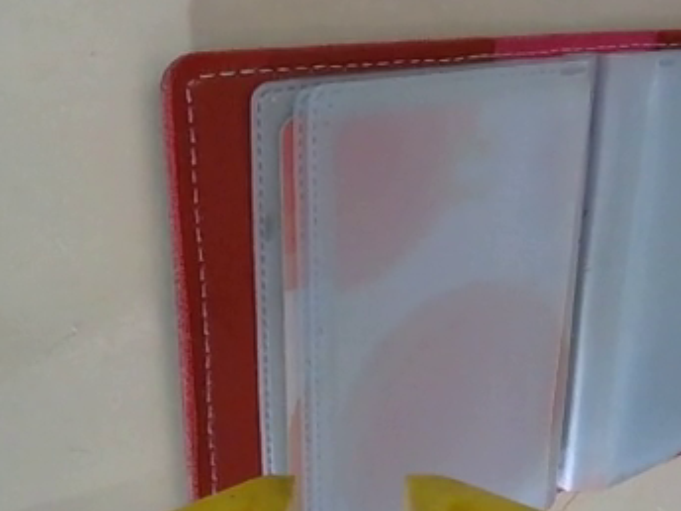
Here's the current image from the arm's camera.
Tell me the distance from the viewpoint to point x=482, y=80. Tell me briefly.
The z-distance from the camera to point x=482, y=80 is 12.6 centimeters.
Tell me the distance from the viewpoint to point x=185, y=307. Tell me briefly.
The z-distance from the camera to point x=185, y=307 is 11.6 centimeters.
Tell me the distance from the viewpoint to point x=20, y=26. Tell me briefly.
The z-distance from the camera to point x=20, y=26 is 9.8 centimeters.
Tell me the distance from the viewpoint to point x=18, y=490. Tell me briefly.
The z-distance from the camera to point x=18, y=490 is 11.8 centimeters.
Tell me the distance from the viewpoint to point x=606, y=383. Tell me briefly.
The z-distance from the camera to point x=606, y=383 is 16.7 centimeters.
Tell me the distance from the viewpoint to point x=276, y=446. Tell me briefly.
The z-distance from the camera to point x=276, y=446 is 13.0 centimeters.
